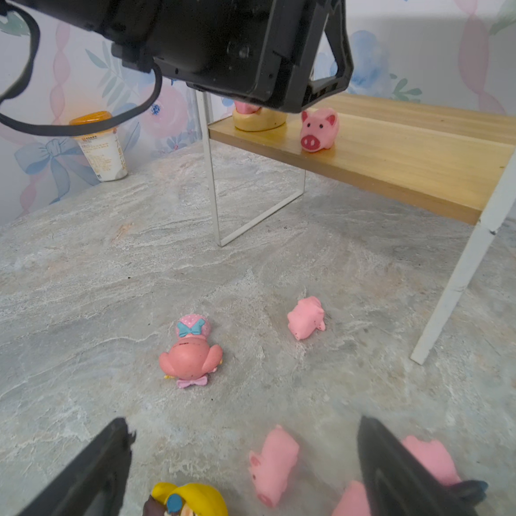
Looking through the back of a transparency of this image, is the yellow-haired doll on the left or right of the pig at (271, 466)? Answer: right
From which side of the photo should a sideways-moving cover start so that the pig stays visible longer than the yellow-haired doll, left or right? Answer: left
